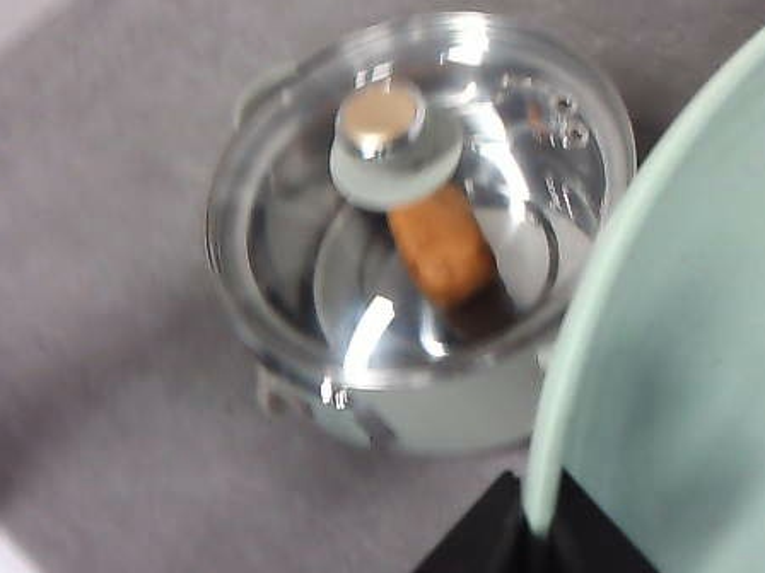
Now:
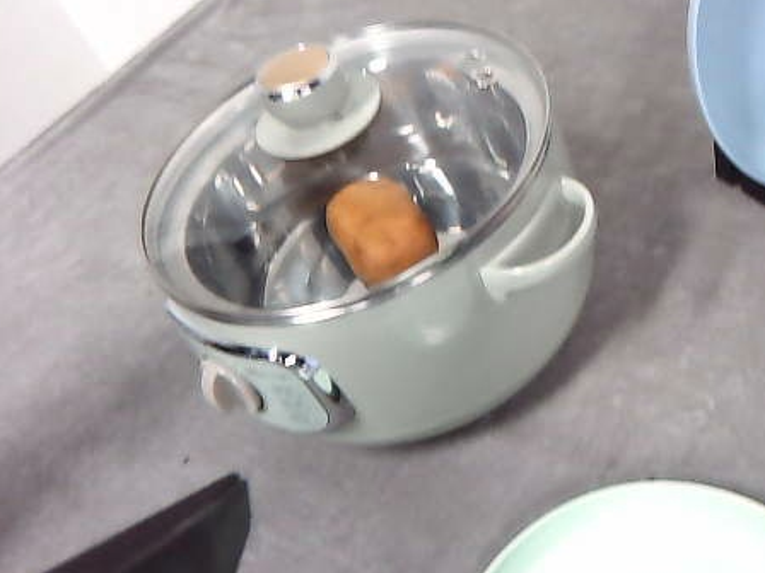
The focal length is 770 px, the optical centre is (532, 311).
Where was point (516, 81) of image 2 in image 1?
[603, 127]
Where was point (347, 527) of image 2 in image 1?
[374, 517]
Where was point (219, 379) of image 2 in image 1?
[273, 393]
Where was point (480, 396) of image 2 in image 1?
[514, 433]
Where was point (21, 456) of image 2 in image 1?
[71, 368]
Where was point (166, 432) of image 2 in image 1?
[211, 376]
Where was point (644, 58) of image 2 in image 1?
[738, 41]
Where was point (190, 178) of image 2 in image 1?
[255, 156]
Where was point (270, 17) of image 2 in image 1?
out of view
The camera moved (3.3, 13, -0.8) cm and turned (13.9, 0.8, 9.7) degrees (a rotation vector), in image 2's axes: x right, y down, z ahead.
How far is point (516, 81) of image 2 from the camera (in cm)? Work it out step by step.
Match in image 1: (603, 127)
Lens distortion: small
Corrected for the turn = (603, 127) rotated by (-13.9, -0.8, -9.7) degrees = (575, 308)
Parallax in y = 308 - 81 = 227 px
Pixels from centre = 308 - 311 = -3 px
Depth = (focal length * move down - pixels from centre * move ahead) / parallax = (770 * 13 - (-3) * (-0.8)) / 227 = (10010 - 2.4) / 227 = 10007.6 / 227 = 44.1 cm
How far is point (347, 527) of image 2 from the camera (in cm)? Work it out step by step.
Match in image 1: (374, 517)
Lens distortion: small
Corrected for the turn = (374, 517) rotated by (-13.9, -0.8, -9.7) degrees = (403, 764)
Parallax in y = 764 - 527 = 237 px
Pixels from centre = 764 - 311 = 453 px
Depth = (focal length * move down - pixels from centre * move ahead) / parallax = (770 * 13 - 453 * (-0.8)) / 237 = (10010 - (-362.4)) / 237 = 10372.4 / 237 = 43.8 cm
